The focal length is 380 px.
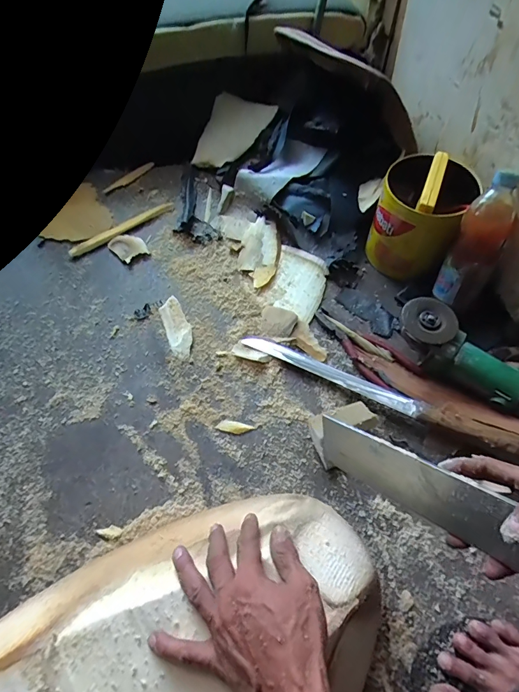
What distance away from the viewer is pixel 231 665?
305 mm

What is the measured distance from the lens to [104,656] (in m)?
0.343

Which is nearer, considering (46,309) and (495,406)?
(495,406)

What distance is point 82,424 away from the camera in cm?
59.0

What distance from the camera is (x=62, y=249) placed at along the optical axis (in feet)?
2.546

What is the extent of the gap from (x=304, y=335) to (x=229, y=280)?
18.3 cm

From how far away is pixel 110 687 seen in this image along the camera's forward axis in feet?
1.096

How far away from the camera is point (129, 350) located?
25.82 inches

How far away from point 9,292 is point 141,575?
591 millimetres

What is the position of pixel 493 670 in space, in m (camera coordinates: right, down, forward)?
(0.251, 0.348, 0.410)

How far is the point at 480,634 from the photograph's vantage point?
0.433 meters

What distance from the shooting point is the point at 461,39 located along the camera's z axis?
577mm

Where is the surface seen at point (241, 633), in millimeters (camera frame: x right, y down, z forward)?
(-14, 227, 303)

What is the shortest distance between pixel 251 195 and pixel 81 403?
20.25 inches

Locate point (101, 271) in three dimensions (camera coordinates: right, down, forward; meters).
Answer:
(-0.309, -0.145, 0.750)

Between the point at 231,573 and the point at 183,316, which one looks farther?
the point at 183,316

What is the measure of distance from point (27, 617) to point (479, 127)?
33.90 inches

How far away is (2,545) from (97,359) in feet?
0.942

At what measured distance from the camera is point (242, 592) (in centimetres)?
31.9

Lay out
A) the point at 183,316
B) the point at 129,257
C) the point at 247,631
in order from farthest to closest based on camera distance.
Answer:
the point at 129,257 > the point at 183,316 > the point at 247,631

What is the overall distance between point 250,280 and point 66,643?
0.556m

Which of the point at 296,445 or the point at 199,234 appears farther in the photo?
the point at 199,234

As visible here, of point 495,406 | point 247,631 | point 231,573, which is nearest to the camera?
point 247,631
